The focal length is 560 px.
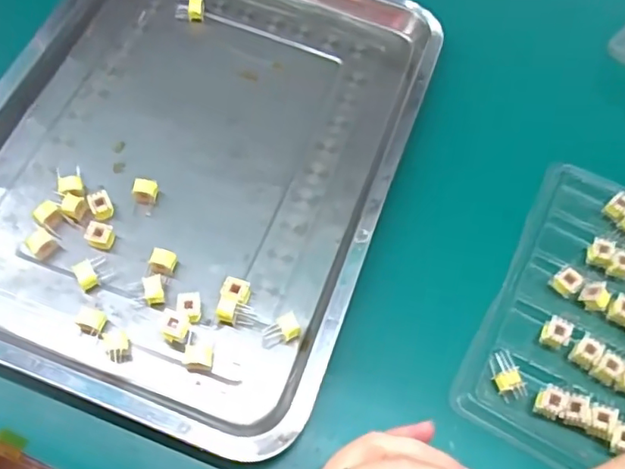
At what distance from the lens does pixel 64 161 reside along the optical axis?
1.300 ft

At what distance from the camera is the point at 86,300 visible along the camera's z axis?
35.3 cm

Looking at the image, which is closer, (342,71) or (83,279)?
(83,279)

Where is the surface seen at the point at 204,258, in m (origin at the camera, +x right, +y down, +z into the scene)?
(-0.074, 0.017, 0.380)

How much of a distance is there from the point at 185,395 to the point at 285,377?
0.062m

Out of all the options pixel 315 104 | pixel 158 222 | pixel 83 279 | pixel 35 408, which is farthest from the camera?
pixel 315 104

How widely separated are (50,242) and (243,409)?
0.561ft

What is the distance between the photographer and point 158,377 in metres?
0.338

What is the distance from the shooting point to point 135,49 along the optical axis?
45.9 cm

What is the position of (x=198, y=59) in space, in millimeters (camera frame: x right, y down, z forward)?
(-94, -143, 461)

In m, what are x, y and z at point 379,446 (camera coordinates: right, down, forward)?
(0.029, 0.092, 0.242)

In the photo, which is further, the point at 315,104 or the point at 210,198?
the point at 315,104

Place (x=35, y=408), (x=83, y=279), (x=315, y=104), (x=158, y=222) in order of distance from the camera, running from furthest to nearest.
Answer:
1. (x=315, y=104)
2. (x=158, y=222)
3. (x=83, y=279)
4. (x=35, y=408)

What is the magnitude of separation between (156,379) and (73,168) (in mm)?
166

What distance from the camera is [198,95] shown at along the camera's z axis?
17.53 inches

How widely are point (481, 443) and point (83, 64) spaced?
39.5 cm

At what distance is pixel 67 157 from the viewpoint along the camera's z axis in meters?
0.398

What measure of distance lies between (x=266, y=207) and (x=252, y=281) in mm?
58

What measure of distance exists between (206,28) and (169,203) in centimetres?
16.8

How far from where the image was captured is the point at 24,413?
30.9 cm

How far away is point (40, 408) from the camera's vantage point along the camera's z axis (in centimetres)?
30.9

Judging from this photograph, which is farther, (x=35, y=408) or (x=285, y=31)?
(x=285, y=31)

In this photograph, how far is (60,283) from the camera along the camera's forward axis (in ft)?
1.171
